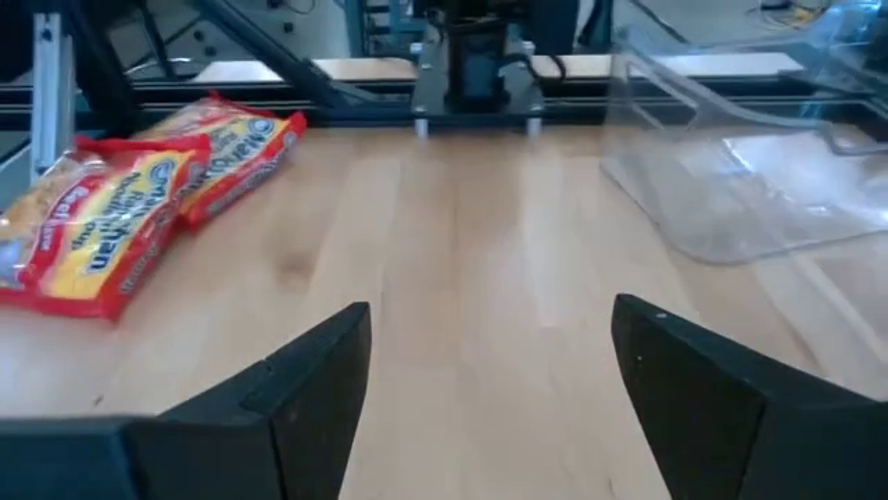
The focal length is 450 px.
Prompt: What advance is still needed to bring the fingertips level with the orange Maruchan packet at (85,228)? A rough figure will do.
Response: About 17 cm.

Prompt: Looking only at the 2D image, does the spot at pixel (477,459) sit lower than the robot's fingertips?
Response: Yes.

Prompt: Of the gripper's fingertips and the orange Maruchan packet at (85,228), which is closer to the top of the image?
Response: The orange Maruchan packet at (85,228).

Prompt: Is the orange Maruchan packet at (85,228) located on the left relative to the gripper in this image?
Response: Yes.

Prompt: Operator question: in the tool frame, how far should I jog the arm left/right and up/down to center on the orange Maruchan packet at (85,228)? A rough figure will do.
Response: Left: 24 cm, then down: 3 cm.

